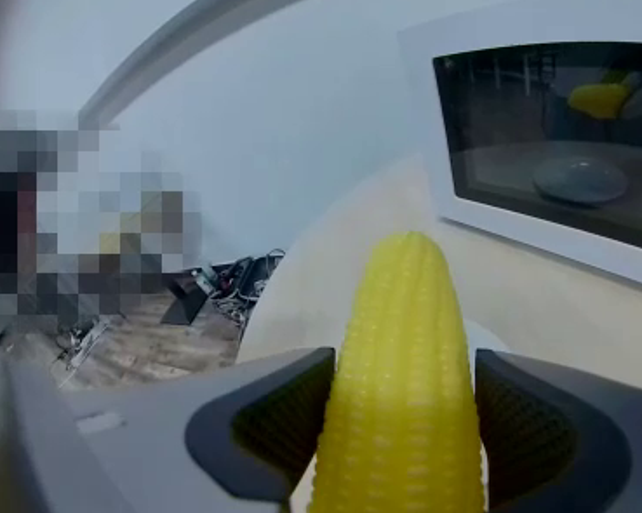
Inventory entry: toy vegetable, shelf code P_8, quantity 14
How far does the camera sit from the corn cob at (x=397, y=433)?
=> 6.6 cm.
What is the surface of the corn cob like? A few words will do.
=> rows of bumpy kernels
Give me the range from the camera to point (x=477, y=19).
=> 13.2 cm.
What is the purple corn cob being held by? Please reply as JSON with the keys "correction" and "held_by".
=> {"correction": "the corn cob is yellow, not purple", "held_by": "a gripper"}
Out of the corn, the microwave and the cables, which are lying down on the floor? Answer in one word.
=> Cables
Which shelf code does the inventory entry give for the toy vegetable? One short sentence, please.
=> The shelf code is P_8.
Report the depth value at the microwave at (x=635, y=136).
=> 8.3 cm.
How far is point (x=167, y=284) from where the picture was taken?
=> 195.7 cm.
